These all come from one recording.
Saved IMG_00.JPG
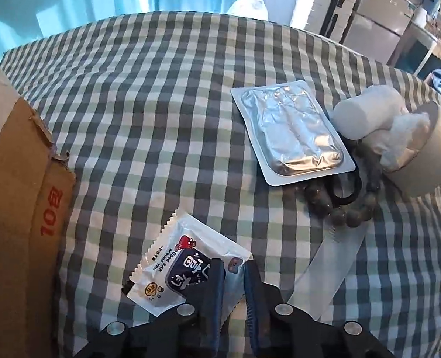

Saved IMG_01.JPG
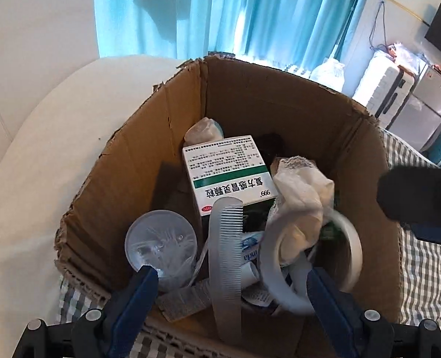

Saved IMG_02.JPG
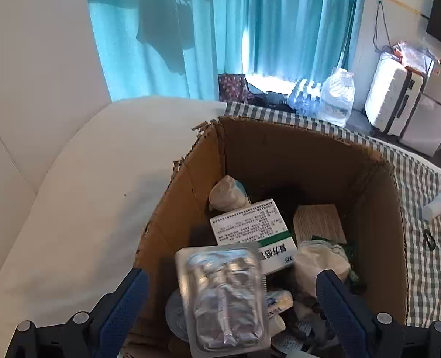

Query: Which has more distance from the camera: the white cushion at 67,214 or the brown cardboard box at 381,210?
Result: The white cushion.
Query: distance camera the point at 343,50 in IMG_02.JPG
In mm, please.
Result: ~1503 millimetres.
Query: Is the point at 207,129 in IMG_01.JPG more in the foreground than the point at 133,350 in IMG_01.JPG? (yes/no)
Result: No.
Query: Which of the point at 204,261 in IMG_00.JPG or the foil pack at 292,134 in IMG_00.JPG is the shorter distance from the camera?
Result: The point at 204,261 in IMG_00.JPG.
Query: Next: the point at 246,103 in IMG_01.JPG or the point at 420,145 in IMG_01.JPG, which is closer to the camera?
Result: The point at 246,103 in IMG_01.JPG.
